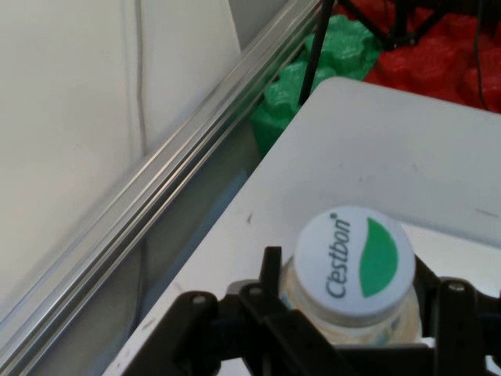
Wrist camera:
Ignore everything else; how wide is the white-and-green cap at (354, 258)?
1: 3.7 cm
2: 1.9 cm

1

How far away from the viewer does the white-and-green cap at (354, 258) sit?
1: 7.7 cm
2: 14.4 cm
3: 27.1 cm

2

